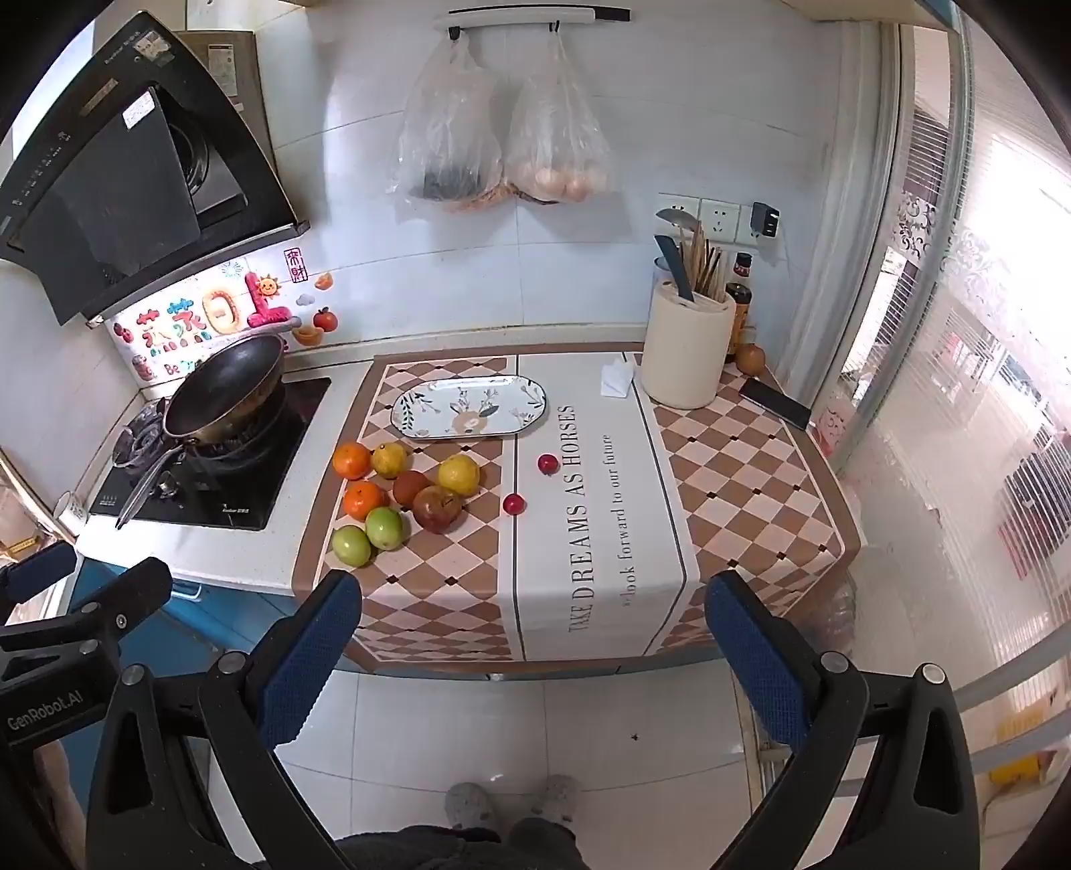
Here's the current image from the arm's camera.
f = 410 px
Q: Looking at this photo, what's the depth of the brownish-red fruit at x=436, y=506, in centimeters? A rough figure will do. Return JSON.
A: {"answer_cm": 55}
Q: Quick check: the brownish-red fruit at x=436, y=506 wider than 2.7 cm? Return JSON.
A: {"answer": true}
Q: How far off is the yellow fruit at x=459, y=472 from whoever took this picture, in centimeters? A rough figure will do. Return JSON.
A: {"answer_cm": 59}
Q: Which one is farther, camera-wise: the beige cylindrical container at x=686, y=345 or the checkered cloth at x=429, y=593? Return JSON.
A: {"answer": "beige cylindrical container"}
